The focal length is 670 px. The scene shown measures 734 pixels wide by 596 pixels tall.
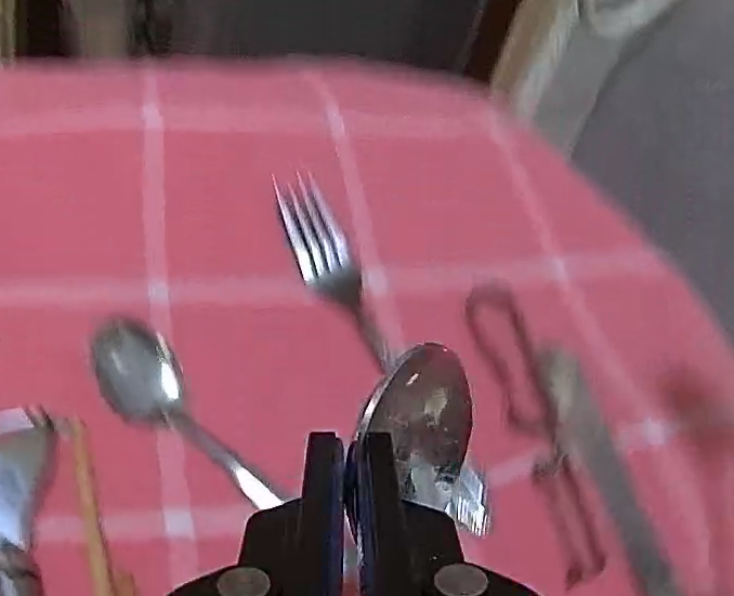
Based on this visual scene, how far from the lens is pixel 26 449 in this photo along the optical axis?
220mm

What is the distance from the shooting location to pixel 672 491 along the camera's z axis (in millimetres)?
262

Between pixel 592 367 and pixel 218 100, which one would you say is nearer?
pixel 592 367

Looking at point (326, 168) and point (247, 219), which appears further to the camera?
point (326, 168)

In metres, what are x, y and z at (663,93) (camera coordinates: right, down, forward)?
(0.399, -0.271, 0.804)

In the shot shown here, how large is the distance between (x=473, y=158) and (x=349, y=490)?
29.8 cm

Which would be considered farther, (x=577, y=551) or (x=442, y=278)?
(x=442, y=278)

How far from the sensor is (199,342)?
0.277m

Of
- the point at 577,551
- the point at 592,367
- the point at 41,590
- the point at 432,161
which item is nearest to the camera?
the point at 41,590

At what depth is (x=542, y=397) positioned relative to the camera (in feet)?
0.952

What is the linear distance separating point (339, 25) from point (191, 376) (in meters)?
1.039

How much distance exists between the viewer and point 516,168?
39.0 centimetres

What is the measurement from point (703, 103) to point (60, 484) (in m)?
0.813

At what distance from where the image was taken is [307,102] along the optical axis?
0.379 meters

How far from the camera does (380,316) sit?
1.007 feet

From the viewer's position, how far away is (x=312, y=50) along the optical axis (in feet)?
3.883

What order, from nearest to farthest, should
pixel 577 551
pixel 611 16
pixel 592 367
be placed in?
pixel 577 551 → pixel 592 367 → pixel 611 16

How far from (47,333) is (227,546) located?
0.387 ft

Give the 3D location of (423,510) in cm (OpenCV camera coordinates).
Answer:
(0.9, 3.4, 10.2)

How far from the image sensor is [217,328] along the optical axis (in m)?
0.284

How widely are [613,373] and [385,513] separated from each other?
9.38 inches

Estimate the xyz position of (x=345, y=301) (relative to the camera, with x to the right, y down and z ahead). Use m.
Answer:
(-0.010, 0.002, 0.307)

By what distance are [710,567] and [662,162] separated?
700 mm
